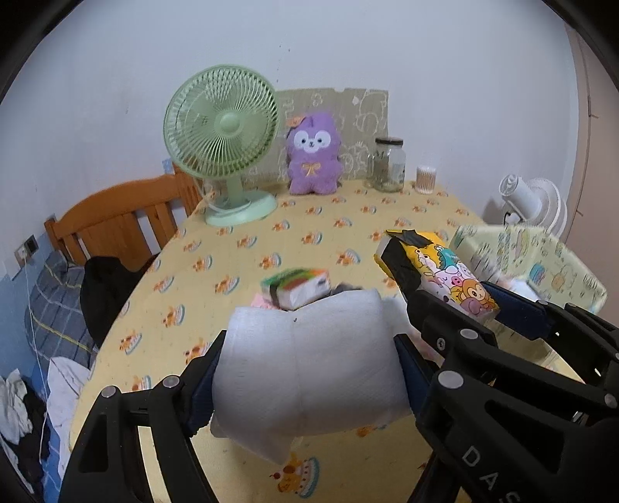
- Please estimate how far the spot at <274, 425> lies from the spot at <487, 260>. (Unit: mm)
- That's roughly 206 mm.
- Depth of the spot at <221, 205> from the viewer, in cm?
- Roughly 49.2 cm.
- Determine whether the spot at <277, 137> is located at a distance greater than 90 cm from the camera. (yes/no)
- no
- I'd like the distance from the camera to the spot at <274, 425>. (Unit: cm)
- Maybe 7.2 cm.
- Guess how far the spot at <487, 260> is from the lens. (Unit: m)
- 0.170 m, roughly.
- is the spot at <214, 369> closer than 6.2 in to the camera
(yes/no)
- yes
